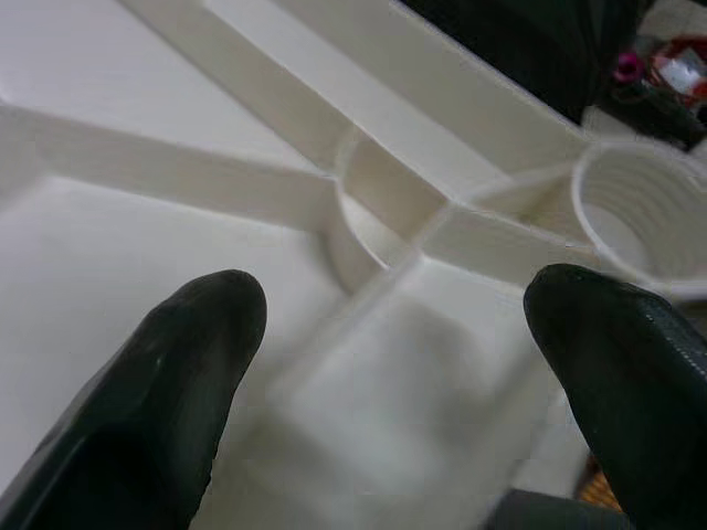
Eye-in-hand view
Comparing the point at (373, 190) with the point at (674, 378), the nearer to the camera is the point at (674, 378).
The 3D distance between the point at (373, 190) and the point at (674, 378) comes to 11.1cm.
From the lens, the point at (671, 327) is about 6.4cm away.
